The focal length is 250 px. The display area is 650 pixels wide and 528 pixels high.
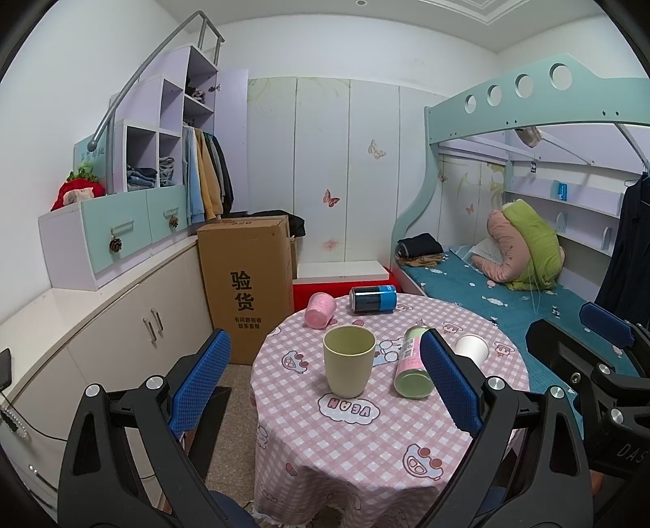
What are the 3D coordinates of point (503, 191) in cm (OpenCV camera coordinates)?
(167.6, -65.6, 184.3)

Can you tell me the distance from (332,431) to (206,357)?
29.5cm

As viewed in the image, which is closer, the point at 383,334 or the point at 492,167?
the point at 383,334

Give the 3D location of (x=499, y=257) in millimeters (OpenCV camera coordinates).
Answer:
(1205, -30, 1419)

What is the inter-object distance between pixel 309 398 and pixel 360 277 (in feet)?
4.342

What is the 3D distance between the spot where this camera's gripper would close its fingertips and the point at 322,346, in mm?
388

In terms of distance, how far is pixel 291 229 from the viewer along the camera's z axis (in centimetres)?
164.8

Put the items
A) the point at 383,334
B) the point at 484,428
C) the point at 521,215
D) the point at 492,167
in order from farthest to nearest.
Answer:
the point at 492,167 > the point at 521,215 > the point at 383,334 > the point at 484,428

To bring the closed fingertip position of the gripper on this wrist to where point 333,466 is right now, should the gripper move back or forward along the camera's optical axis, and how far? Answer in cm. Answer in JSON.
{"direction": "forward", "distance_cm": 10.6}

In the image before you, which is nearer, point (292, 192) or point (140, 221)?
point (140, 221)

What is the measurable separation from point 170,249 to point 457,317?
1151mm

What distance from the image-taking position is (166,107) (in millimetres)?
984

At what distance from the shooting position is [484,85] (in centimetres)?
87.2

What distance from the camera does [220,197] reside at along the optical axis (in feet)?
4.694

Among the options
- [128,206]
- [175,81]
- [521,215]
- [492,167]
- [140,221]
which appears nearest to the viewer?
[128,206]

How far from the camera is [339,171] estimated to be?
1.746 m

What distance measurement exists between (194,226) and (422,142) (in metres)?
1.739

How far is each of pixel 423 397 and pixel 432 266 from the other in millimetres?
1502

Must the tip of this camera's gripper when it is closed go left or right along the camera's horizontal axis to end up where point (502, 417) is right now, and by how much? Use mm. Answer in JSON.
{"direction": "right", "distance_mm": 53}

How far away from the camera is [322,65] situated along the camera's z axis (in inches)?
58.01

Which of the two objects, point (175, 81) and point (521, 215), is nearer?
point (175, 81)

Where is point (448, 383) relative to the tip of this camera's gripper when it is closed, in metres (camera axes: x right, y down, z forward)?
(0.048, 0.013, -0.051)

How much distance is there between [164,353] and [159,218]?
585 mm

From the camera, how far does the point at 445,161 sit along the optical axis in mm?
1747

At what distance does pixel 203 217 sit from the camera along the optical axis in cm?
122.2

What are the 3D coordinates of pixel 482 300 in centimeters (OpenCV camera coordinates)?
(88.1, 21.8, 119.5)

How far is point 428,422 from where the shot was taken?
291 mm
